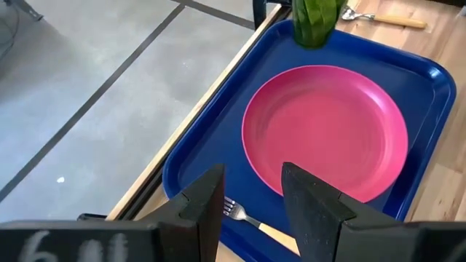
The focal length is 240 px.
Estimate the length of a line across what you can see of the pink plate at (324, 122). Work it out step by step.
Actual span ~ 25.2 cm
Edges: (242, 124), (407, 139)
Span in pixels = sqrt((407 - 242)**2 + (139 - 124)**2) = 166 px
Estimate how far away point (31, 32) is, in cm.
217.8
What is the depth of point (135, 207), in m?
0.403
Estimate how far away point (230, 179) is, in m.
0.406
